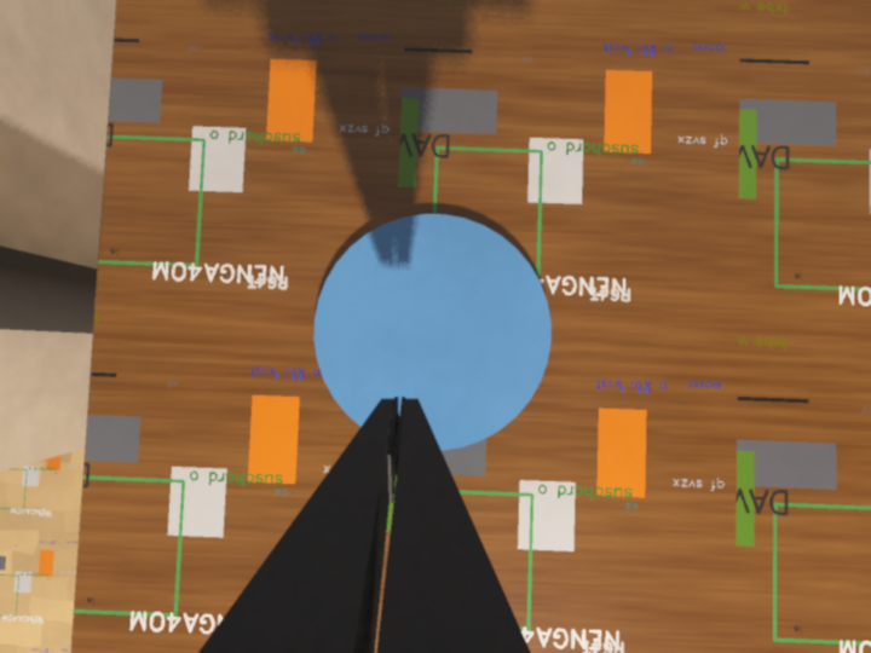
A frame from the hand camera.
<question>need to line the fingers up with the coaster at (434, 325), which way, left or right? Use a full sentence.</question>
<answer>To line up with the coaster at (434, 325), the gripper must shift right.</answer>
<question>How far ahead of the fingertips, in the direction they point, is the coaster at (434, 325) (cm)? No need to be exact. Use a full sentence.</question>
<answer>Counting only the direction the gripper points, the coaster at (434, 325) is ahead of the jaw tips by 6 centimeters.</answer>
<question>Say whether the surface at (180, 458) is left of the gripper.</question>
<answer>yes</answer>
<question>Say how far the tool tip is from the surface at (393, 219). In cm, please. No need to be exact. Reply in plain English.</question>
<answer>Straight-line range from the fingertips to the surface at (393, 219): 10 centimeters.</answer>
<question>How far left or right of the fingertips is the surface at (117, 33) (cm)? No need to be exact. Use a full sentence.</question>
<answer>I need to move sideways to line up with the surface at (117, 33), and the move is 13 centimeters left.</answer>
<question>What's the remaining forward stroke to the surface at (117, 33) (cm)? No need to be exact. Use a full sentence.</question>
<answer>The forward distance from the fingertips along the gripper's axis to the surface at (117, 33) is 12 centimeters.</answer>
